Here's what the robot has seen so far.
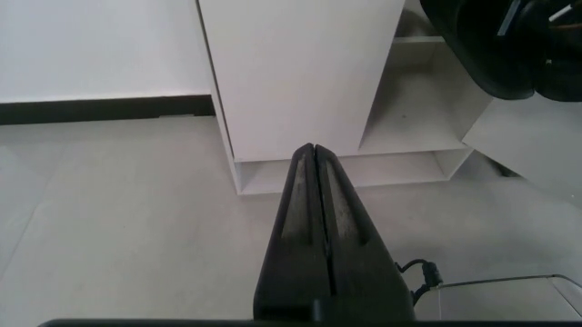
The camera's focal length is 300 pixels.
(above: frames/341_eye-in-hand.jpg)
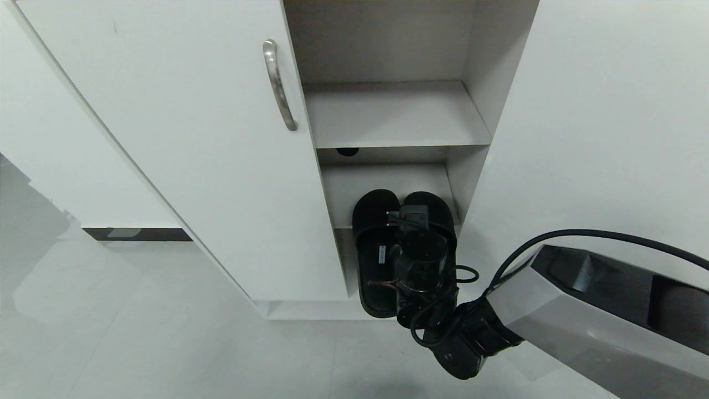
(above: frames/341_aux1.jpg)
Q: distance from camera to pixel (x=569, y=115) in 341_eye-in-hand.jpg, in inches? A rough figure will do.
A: Pixel (x=569, y=115) in 341_eye-in-hand.jpg sits about 14 inches away.
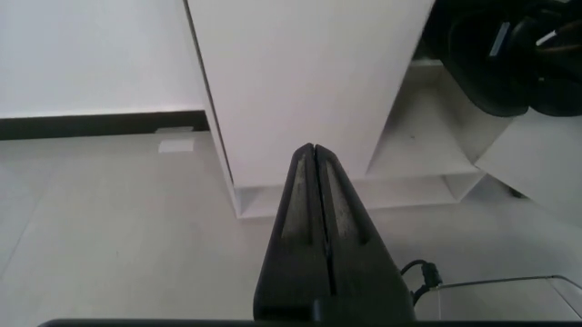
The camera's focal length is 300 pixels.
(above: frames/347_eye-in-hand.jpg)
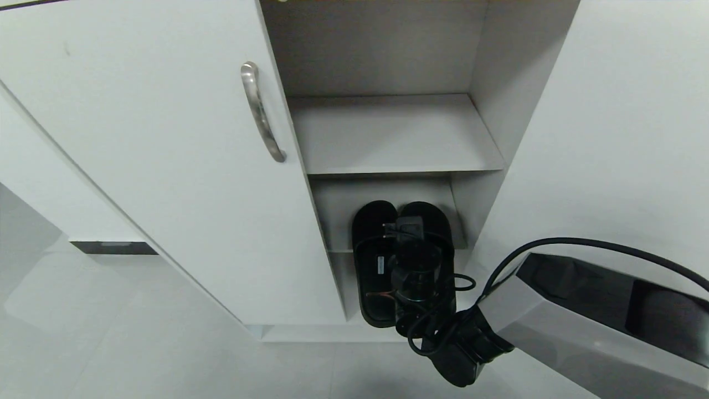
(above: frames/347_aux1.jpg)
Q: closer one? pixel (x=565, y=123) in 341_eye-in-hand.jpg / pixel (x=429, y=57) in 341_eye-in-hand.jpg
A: Pixel (x=565, y=123) in 341_eye-in-hand.jpg is closer.
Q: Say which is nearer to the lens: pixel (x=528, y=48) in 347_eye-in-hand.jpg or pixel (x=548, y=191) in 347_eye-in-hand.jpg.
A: The closer one is pixel (x=528, y=48) in 347_eye-in-hand.jpg.
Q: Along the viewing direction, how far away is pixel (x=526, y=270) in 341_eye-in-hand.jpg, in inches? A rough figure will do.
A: That's 19 inches.
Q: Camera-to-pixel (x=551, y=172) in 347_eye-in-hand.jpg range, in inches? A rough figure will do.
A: Depth: 15 inches.
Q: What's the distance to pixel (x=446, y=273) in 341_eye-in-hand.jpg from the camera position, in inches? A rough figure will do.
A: Somewhere near 19 inches.
